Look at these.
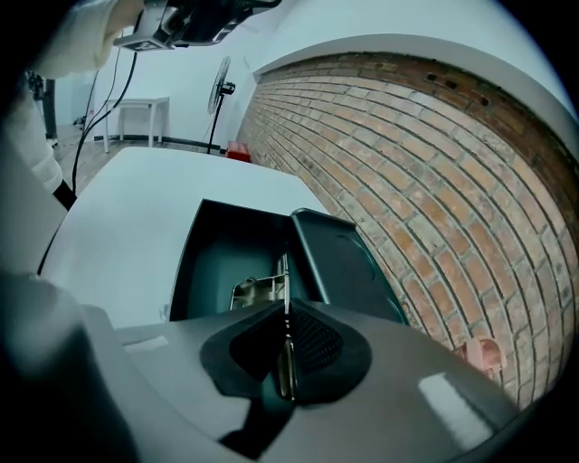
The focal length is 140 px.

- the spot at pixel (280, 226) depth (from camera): 20.0 cm
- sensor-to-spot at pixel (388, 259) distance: 38.0 cm
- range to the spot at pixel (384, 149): 37.3 cm
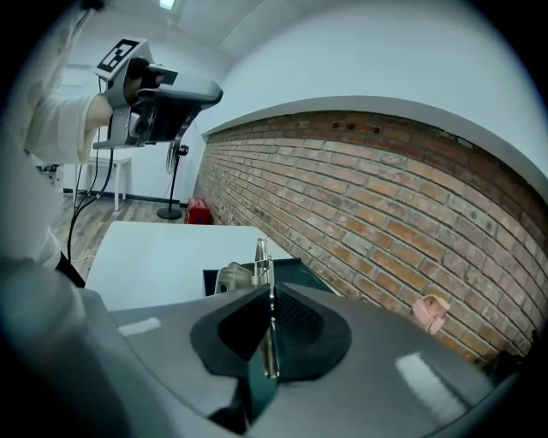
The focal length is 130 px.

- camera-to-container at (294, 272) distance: 30.8 cm
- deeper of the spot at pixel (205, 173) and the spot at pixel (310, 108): The spot at pixel (205, 173)
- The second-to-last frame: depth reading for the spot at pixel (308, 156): 67.3 cm
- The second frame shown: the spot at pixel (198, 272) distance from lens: 29.3 cm
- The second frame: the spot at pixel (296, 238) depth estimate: 64.2 cm
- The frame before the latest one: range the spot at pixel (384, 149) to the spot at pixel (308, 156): 39.5 cm
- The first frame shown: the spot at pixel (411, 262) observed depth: 32.3 cm
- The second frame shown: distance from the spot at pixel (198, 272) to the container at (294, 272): 24.8 cm
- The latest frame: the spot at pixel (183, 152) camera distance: 155.3 cm
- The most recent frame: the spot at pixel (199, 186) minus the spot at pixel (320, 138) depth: 136.3 cm
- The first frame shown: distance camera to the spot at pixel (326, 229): 20.6 cm
